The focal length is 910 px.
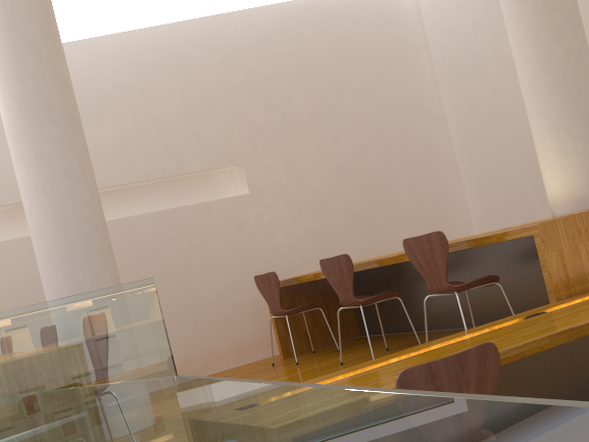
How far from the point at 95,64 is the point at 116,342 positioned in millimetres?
4429

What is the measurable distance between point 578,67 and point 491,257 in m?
1.31

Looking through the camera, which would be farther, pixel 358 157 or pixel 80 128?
pixel 358 157

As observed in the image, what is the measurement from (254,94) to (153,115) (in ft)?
3.09

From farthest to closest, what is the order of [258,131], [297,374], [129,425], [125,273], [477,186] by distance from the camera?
[477,186]
[258,131]
[125,273]
[297,374]
[129,425]

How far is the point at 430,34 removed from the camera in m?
8.74

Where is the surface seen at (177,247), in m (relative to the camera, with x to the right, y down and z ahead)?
(-0.95, 0.22, 7.34)

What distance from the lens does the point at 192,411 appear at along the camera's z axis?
127 inches

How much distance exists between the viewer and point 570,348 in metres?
4.20

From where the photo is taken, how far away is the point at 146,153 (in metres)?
7.35

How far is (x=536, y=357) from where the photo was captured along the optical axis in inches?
162

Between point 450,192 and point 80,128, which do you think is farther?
point 450,192

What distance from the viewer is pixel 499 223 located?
8.35m

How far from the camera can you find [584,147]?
5127mm

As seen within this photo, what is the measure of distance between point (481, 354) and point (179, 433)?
1.23 meters

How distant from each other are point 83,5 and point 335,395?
19.9 ft

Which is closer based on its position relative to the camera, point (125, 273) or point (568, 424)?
point (568, 424)

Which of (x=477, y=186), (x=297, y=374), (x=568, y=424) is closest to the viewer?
(x=568, y=424)

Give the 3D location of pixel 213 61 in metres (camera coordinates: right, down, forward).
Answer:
(-0.68, -1.34, 7.74)

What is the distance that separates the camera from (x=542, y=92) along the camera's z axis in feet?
17.1

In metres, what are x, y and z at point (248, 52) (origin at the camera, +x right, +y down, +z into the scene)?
(-0.39, -1.45, 7.91)

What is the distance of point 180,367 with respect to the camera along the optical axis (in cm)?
719

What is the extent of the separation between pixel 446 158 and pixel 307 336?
8.34 ft
